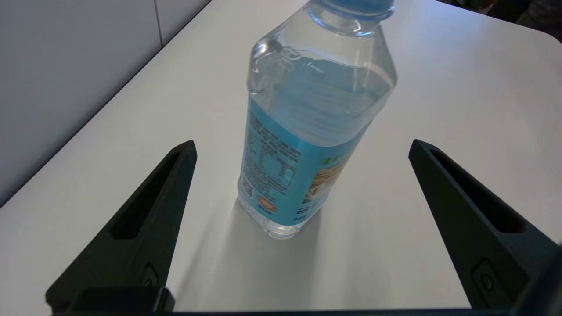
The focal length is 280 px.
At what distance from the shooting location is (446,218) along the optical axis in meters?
0.10

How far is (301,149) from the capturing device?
126 millimetres

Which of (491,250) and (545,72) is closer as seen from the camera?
(491,250)

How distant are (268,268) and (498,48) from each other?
541mm

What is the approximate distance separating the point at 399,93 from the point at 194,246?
293mm

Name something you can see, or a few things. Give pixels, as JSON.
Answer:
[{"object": "soda water", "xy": [303, 145]}]

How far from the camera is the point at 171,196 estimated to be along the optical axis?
0.305ft

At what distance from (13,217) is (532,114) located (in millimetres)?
549

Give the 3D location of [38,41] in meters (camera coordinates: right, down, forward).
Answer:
(-0.161, -0.078, 0.184)

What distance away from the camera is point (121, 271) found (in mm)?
64

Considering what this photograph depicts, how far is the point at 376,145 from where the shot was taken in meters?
0.29

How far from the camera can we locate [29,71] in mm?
184

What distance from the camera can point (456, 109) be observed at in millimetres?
348

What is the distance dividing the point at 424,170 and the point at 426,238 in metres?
0.15

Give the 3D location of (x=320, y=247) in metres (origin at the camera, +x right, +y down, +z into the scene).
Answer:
(0.026, 0.064, 0.211)

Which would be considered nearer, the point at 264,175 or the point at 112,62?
the point at 264,175

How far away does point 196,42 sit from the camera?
1.119ft

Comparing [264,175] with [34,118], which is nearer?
[264,175]
